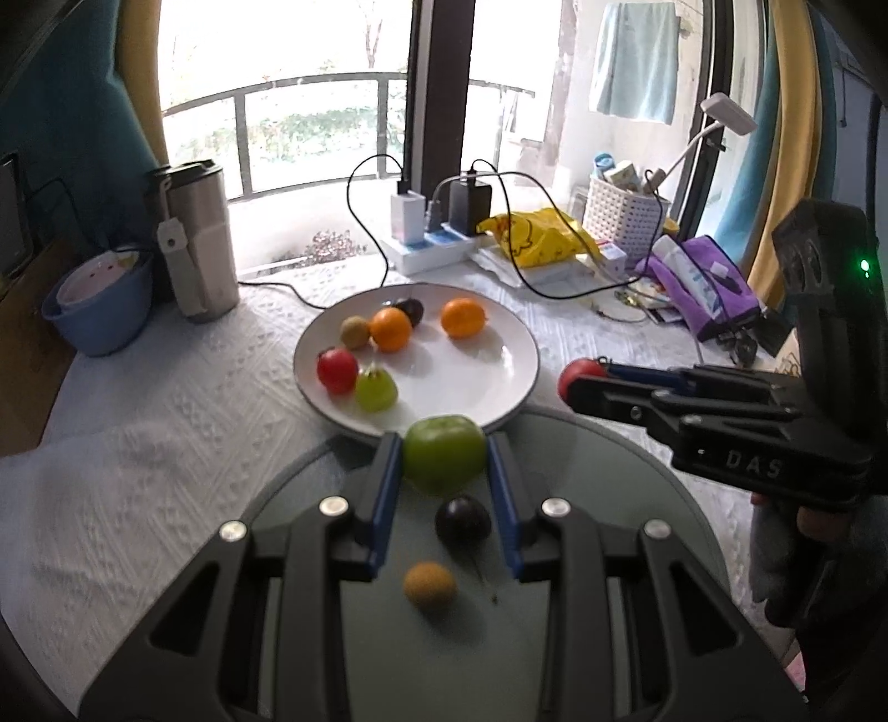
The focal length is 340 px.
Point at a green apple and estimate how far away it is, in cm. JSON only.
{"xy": [444, 454], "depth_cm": 10.9}
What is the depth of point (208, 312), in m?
0.290
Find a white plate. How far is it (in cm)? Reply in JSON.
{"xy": [520, 355], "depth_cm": 25.2}
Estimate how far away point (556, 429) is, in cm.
22.6
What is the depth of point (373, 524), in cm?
7.3
